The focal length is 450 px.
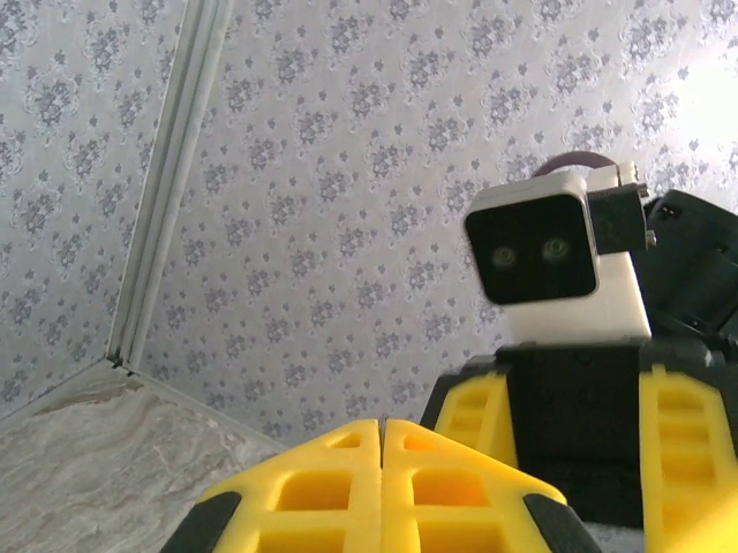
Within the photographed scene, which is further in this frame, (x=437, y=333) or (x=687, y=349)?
(x=437, y=333)

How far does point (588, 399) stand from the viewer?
0.536 feet

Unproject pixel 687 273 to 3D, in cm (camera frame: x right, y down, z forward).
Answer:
(14.3, -0.2, 20.5)

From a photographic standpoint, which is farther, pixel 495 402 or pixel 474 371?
pixel 474 371

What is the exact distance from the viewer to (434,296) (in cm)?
68.6

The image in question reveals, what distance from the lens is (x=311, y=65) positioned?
0.619 meters

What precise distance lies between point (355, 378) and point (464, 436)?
2.057 feet

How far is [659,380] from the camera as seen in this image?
13.4 cm

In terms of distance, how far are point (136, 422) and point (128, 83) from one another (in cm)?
47.9

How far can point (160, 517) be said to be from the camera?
0.566m

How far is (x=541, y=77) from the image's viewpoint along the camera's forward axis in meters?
0.568

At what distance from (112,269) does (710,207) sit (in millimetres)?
751

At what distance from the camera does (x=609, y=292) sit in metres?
0.163

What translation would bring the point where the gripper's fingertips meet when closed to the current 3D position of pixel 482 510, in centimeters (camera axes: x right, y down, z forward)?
(1.3, -0.4, -3.3)

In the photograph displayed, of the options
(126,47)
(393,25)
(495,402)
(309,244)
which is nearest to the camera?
(495,402)

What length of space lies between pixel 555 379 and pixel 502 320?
1.716 feet

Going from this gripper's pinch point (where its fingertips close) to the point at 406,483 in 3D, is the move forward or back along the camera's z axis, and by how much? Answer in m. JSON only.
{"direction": "back", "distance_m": 0.026}

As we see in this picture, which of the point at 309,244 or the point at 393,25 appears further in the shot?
the point at 309,244

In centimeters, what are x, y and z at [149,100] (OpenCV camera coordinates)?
(-30.6, -24.0, 60.9)

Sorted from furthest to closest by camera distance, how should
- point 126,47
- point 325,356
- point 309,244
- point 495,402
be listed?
1. point 325,356
2. point 309,244
3. point 126,47
4. point 495,402

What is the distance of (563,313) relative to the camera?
173 millimetres

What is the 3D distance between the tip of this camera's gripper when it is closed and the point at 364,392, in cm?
68.5

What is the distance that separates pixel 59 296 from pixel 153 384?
0.249 m

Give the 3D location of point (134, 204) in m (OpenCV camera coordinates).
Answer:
(-0.364, -0.110, 0.682)

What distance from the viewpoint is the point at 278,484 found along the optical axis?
0.067m

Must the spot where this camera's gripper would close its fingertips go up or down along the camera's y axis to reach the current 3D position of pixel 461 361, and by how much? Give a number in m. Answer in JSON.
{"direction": "down", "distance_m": 0.096}

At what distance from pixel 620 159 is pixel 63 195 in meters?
0.697
